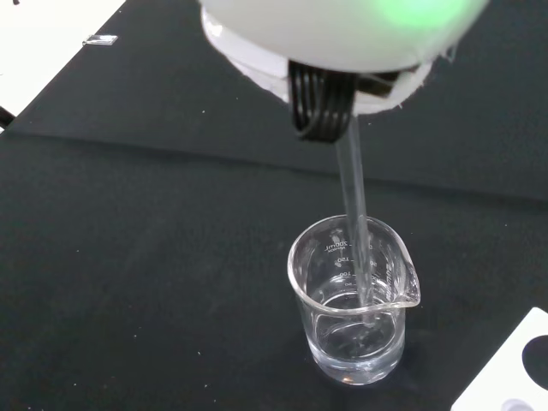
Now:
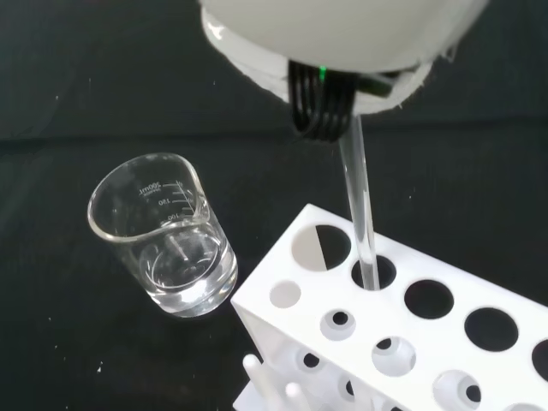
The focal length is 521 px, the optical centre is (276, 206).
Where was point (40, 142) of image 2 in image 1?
[187, 157]
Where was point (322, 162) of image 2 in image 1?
[494, 233]
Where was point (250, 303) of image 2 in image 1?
out of view
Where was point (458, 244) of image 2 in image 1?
out of view
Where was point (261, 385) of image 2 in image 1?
out of view
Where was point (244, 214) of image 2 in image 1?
hidden
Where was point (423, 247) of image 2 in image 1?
out of view
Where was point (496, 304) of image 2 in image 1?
out of view
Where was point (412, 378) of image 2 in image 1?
out of view
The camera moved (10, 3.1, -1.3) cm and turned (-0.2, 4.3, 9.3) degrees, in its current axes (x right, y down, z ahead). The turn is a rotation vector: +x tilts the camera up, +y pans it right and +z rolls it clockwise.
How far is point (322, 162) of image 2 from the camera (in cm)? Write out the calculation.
Match in image 1: (494, 233)
Lens distortion: small
Corrected for the turn = (494, 233) rotated by (0.2, -4.3, -9.3) degrees = (451, 199)
Shift in x = 451 - 322 = 129 px
Pixels from centre = 451 - 276 = 175 px
Depth = (focal length × move right - pixels from centre × move ahead) / shift = (521 × 10 - 175 × (-1.3)) / 129 = (5210 - (-227.5)) / 129 = 5437.5 / 129 = 42.2 cm
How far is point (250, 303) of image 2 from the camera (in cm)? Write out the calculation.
Match in image 1: out of view, so can't triangulate
Depth by eye ≈ 26.0 cm
